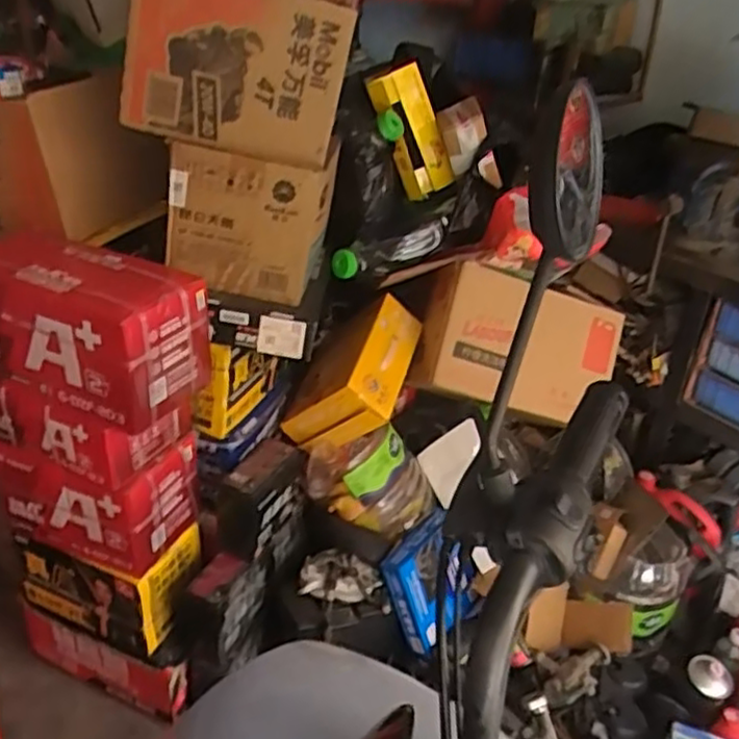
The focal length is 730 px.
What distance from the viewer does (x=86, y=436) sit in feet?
4.13

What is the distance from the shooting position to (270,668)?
606 millimetres

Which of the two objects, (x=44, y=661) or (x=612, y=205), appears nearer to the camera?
(x=44, y=661)

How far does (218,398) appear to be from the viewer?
4.696 feet

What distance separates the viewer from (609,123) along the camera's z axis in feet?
8.73

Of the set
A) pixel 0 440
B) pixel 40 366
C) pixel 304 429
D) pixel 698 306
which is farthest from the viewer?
pixel 698 306

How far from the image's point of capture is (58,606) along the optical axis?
5.233 ft

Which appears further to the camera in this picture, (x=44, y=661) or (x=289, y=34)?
(x=44, y=661)

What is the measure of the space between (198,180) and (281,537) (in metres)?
0.81

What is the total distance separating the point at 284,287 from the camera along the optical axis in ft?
4.65

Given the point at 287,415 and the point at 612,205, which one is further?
the point at 612,205

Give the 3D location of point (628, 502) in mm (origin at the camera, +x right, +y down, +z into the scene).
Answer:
(611, 314, 1721)

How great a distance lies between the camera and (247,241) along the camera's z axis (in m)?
1.37

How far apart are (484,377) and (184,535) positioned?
775 millimetres

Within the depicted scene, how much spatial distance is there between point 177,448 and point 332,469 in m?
0.40

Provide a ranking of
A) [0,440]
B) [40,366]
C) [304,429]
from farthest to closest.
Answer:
[304,429], [0,440], [40,366]

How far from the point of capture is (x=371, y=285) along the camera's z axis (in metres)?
1.80

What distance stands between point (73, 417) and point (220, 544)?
483 millimetres

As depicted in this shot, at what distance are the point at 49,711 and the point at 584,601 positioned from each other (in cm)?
121.8

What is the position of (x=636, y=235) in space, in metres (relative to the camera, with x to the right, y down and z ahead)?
(0.786, -0.394, 2.141)

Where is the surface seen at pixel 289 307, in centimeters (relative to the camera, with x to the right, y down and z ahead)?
(-15.6, -12.1, 142.7)

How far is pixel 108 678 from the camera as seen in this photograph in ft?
5.25

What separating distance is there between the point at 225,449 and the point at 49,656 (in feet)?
2.31
